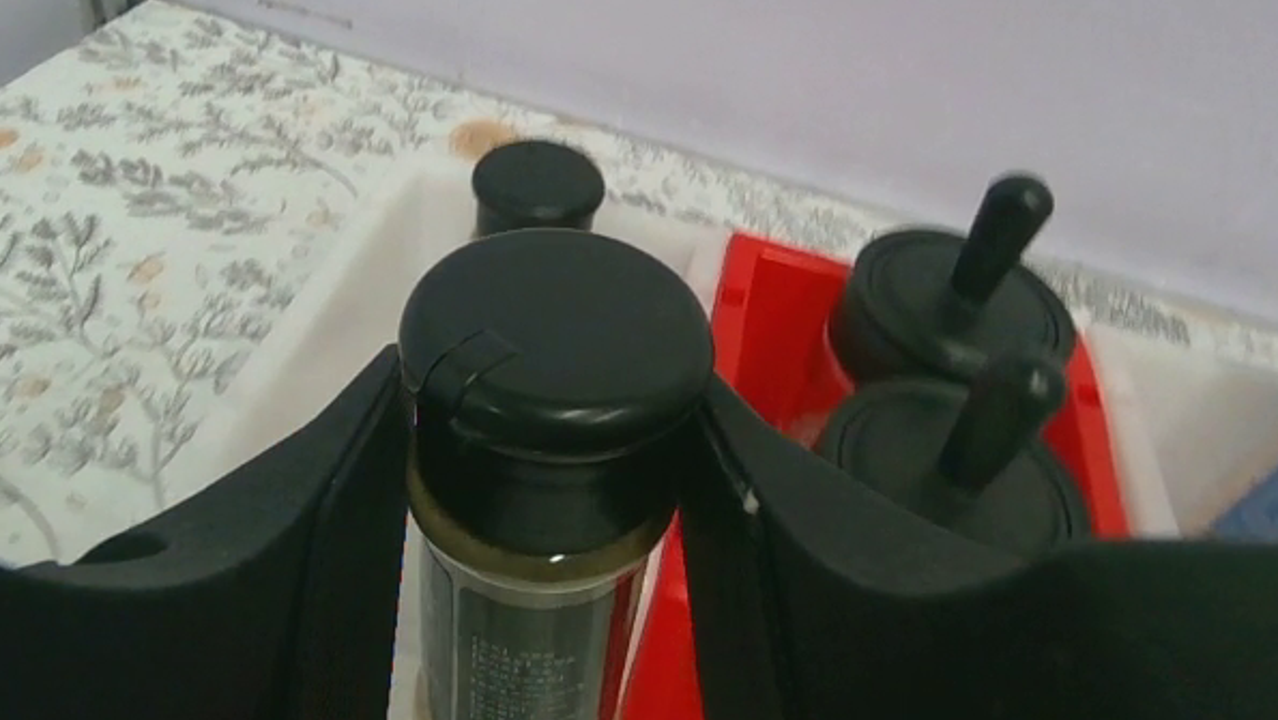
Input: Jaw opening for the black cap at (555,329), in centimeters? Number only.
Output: 3.5
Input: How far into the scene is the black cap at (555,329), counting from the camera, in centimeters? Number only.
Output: 11.8
